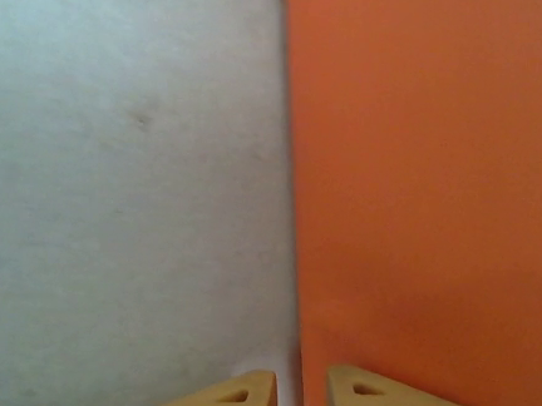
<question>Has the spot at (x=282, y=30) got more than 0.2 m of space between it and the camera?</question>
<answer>No</answer>
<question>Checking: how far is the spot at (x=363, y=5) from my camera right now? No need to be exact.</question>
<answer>It's roughly 0.08 m from the lens.</answer>
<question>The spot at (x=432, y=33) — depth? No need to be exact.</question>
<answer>About 0.07 m from the camera.</answer>
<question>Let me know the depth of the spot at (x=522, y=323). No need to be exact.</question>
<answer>Looks like 0.07 m.</answer>
